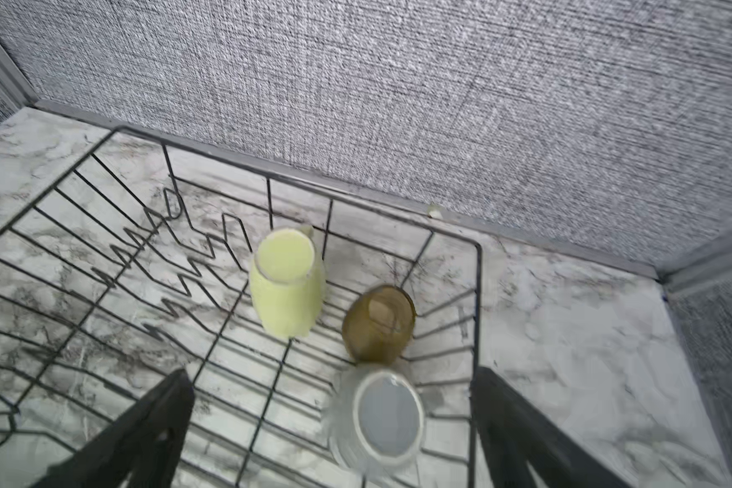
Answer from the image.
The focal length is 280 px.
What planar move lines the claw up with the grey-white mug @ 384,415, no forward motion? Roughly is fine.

41 millimeters to the right; 116 millimeters down.

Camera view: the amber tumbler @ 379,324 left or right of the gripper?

Right.

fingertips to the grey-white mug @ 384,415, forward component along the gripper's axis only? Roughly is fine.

60 millimeters.

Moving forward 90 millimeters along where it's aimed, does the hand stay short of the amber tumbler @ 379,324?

Yep.

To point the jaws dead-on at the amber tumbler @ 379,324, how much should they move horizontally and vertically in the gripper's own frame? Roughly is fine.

47 millimeters to the right; 104 millimeters down.

